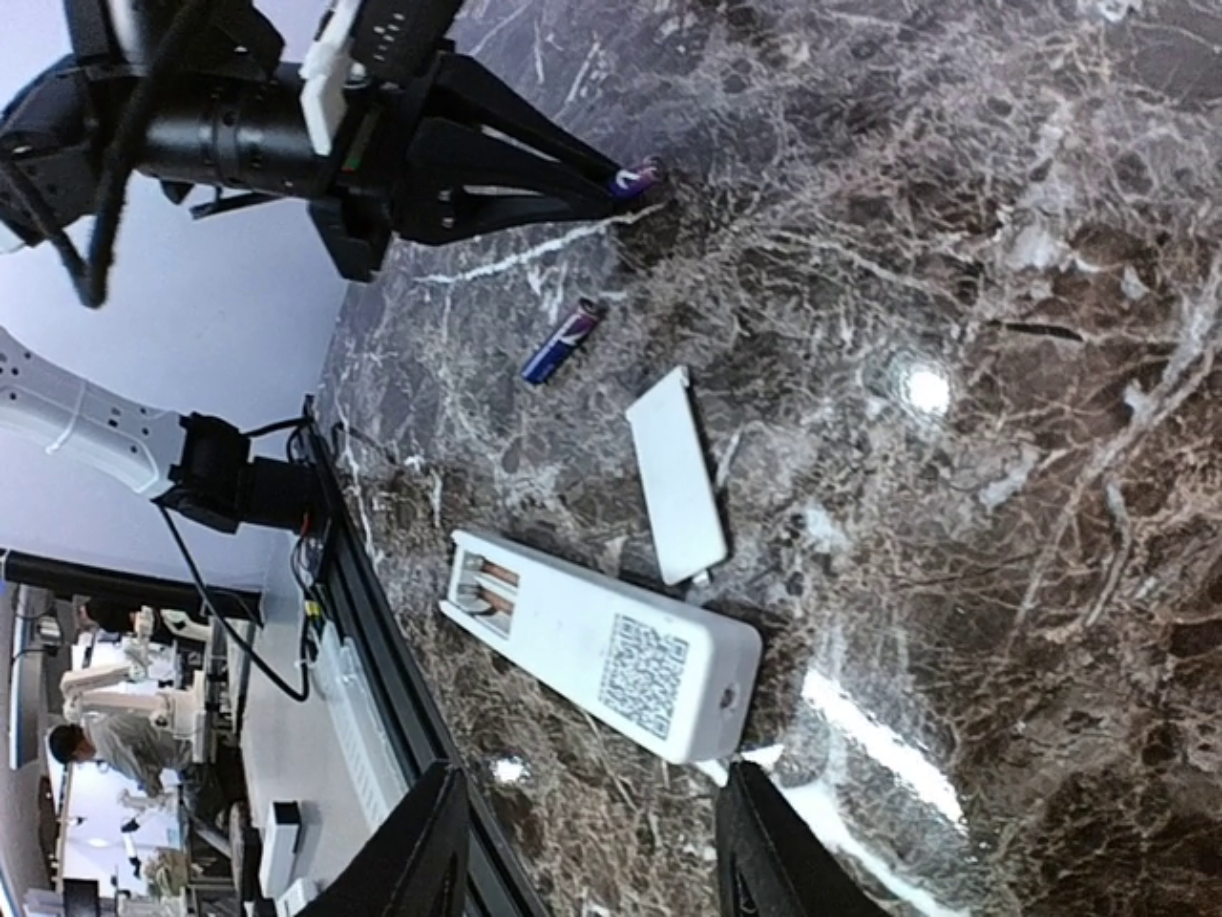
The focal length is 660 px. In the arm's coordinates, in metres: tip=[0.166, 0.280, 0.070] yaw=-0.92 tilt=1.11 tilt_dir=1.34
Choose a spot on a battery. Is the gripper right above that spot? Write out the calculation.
Battery: pixel (583, 319)
Going straight down, the gripper lands at: (828, 744)
Gap right in the picture ~ -0.086 m
Gap up in the picture ~ 0.143 m
Picture right, in the arm's axes = (cos(yaw), sin(yaw)) = (cos(-0.92), sin(-0.92)) = (0.606, -0.796)
Picture up, in the arm's axes = (-sin(yaw), cos(yaw)) = (0.796, 0.606)
Move = gap right * picture right + gap up * picture up = -0.086 * (0.606, -0.796) + 0.143 * (0.796, 0.606) = (0.062, 0.155) m
Target = tip + move = (0.166, 0.280) + (0.062, 0.155) = (0.228, 0.435) m
Length of the move = sqrt(0.062**2 + 0.155**2) = 0.167 m
Lined up (within 0.02 m)? 0.167 >= 0.02, so no
